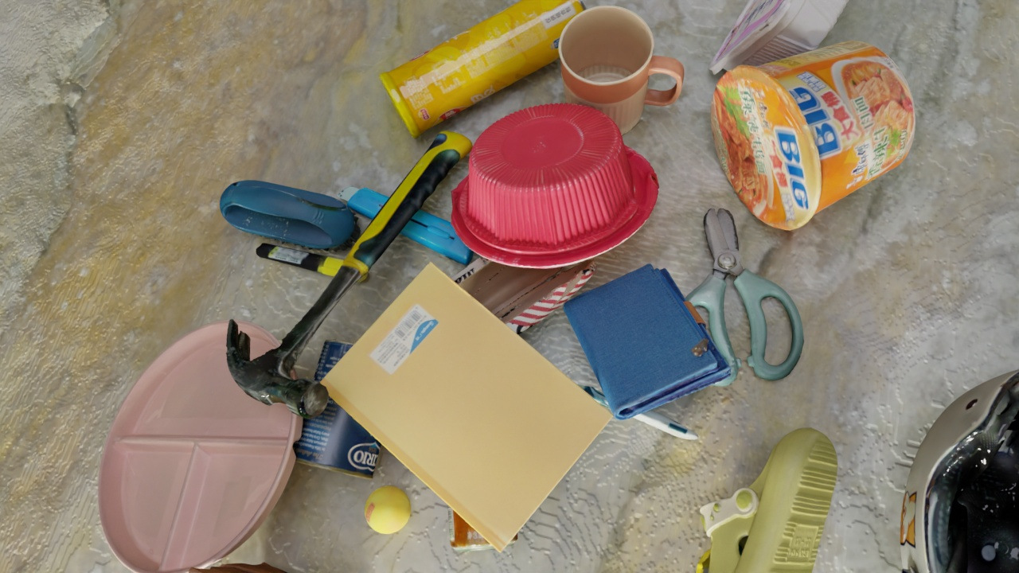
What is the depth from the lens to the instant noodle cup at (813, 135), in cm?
64.2
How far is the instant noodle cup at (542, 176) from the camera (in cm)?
65.6
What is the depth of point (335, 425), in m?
0.616
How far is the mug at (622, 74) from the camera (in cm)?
69.5
